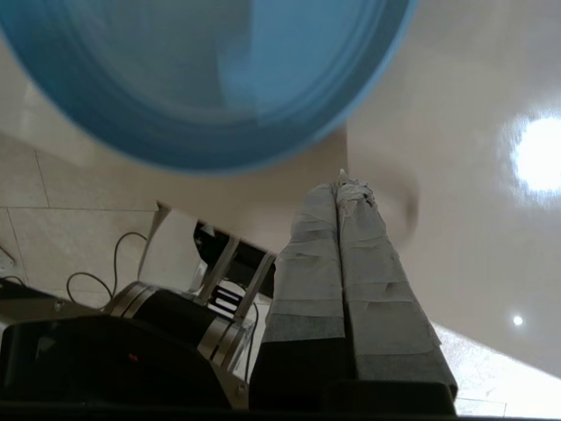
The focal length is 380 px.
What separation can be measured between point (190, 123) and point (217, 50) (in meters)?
0.04

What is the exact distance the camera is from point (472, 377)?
122.6 centimetres

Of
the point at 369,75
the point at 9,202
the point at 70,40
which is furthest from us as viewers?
the point at 9,202

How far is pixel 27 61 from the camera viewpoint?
0.611 feet

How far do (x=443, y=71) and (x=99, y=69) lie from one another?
165 millimetres

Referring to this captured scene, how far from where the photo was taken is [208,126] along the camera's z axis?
0.620 ft

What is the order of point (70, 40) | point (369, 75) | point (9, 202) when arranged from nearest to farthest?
point (369, 75), point (70, 40), point (9, 202)

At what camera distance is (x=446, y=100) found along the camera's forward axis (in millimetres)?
160

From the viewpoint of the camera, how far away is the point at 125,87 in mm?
194

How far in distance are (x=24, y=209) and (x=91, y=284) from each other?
37.4cm

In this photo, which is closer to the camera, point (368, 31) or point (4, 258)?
point (368, 31)

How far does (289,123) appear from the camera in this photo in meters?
0.18

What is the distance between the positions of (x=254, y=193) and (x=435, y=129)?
9.4 centimetres

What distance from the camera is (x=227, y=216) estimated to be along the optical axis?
0.21 meters

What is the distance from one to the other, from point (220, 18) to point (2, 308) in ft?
1.31

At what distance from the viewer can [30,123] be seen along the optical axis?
0.21m

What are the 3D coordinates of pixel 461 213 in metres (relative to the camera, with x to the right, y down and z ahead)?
(0.087, 0.001, 0.175)

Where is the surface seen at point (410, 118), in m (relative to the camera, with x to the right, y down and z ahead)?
(0.059, -0.041, 0.167)

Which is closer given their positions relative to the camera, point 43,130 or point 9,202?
point 43,130

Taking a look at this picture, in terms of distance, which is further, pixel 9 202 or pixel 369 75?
pixel 9 202

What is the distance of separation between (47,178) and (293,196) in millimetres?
1459

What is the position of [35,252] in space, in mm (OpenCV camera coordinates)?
(-979, 168, 1563)

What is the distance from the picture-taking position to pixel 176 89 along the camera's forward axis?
188 millimetres
